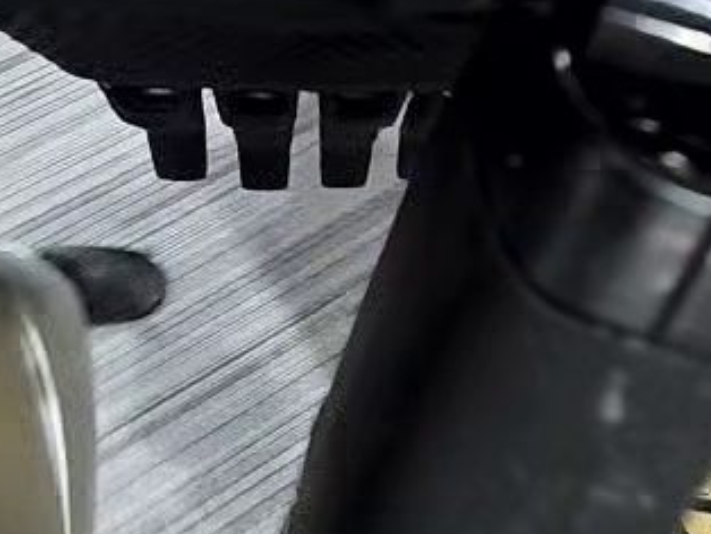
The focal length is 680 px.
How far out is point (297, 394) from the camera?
0.610 meters

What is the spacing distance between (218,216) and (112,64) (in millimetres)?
555

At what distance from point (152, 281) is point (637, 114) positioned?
1.883 ft

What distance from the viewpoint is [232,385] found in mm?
601

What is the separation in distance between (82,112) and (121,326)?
20.1 centimetres

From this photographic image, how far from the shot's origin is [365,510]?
69mm

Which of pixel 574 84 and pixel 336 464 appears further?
pixel 336 464

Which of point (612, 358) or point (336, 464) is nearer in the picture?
point (612, 358)

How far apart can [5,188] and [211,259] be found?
19.1cm

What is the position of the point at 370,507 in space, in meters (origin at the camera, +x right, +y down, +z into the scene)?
(0.002, 0.024, 0.068)

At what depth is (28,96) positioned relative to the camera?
24.01 inches

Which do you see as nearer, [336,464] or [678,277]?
[678,277]

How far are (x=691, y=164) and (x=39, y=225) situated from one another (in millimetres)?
622

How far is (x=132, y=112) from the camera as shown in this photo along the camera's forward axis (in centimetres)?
13.1

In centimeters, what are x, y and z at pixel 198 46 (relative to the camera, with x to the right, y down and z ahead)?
(-1.6, -2.3, 7.0)

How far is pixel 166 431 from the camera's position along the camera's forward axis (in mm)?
585

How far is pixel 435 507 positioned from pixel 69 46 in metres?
0.060

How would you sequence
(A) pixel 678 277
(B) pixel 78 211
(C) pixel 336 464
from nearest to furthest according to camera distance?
(A) pixel 678 277 < (C) pixel 336 464 < (B) pixel 78 211

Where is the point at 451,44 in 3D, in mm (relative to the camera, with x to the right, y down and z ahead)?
(9, -21, 67)

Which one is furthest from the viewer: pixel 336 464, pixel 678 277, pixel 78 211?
pixel 78 211

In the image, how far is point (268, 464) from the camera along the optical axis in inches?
23.47

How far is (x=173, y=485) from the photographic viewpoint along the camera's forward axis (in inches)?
22.79

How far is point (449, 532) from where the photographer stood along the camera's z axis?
6.4 centimetres
